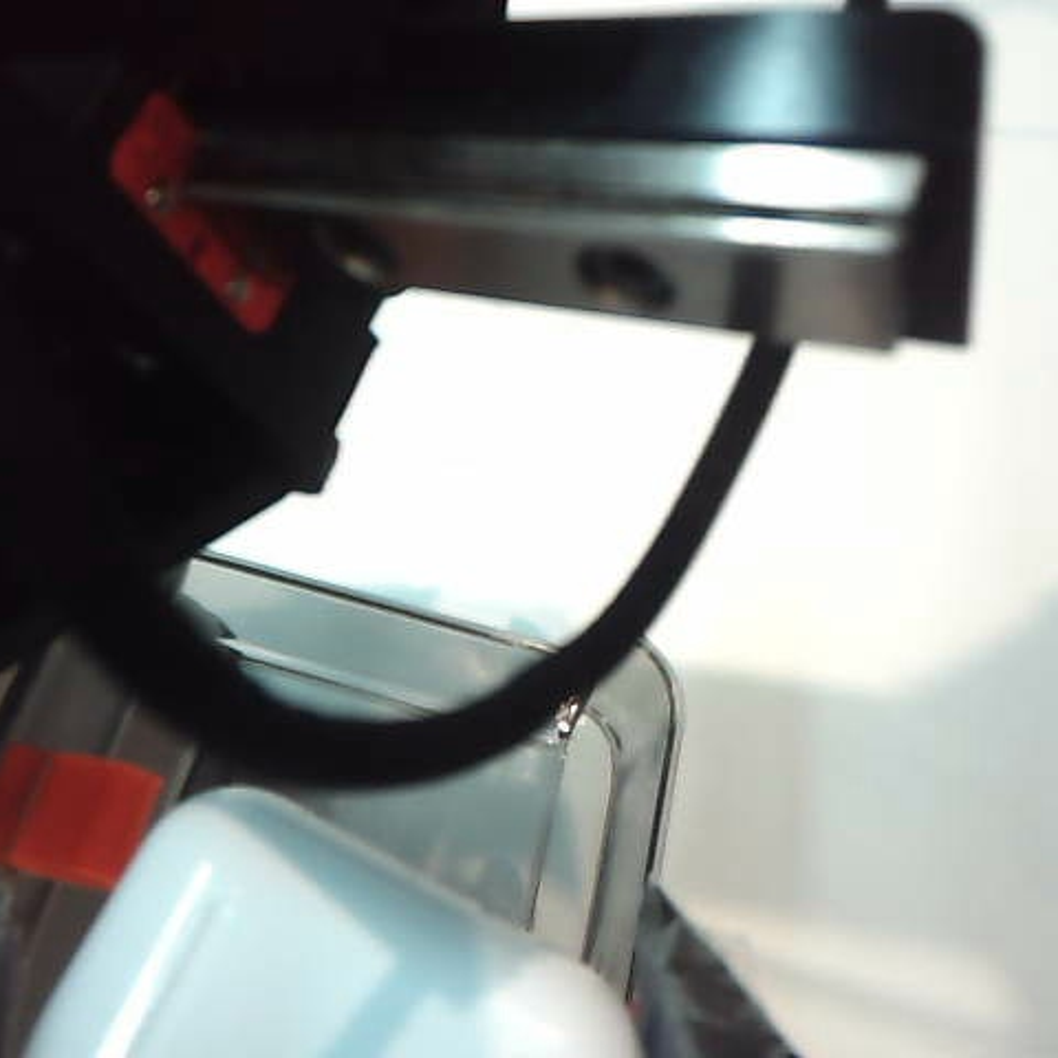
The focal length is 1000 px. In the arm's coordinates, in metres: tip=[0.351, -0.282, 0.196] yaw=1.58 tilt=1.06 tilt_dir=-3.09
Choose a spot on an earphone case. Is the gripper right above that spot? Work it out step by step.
Earphone case: pixel (329, 959)
Going straight down, the gripper lands at: (340, 951)
Gap right in the picture ≈ -0.001 m
Gap up in the picture ≈ 0.000 m
Picture right, in the arm's axes = (cos(yaw), sin(yaw)) = (cos(1.58), sin(1.58)) = (-0.009, 1.000)
Picture up, in the arm's axes = (-sin(yaw), cos(yaw)) = (-1.000, -0.009)
Move = gap right × picture right + gap up × picture up = -0.001 × (-0.009, 1.000) + 0.000 × (-1.000, -0.009) = (0.000, -0.001) m
Target = tip + move = (0.351, -0.282) + (0.000, -0.001) = (0.351, -0.283) m
Distance to move = √(0.000² + (-0.001)²) = 0.001 m
Lined up (within 0.02 m)? 0.001 < 0.02, so yes
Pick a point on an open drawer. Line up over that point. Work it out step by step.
Open drawer: pixel (591, 752)
Going straight down, the gripper lands at: (340, 951)
Gap right in the picture ≈ 0.045 m
Gap up in the picture ≈ 0.075 m
Picture right, in the arm's axes = (cos(yaw), sin(yaw)) = (cos(1.58), sin(1.58)) = (-0.009, 1.000)
Picture up, in the arm's axes = (-sin(yaw), cos(yaw)) = (-1.000, -0.009)
Move = gap right × picture right + gap up × picture up = 0.045 × (-0.009, 1.000) + 0.075 × (-1.000, -0.009) = (-0.075, 0.044) m
Target = tip + move = (0.351, -0.282) + (-0.075, 0.044) = (0.276, -0.238) m
Distance to move = √((-0.075)² + 0.044²) = 0.087 m
Lined up before the move (within 0.02 m)? 0.087 ≥ 0.02, so no
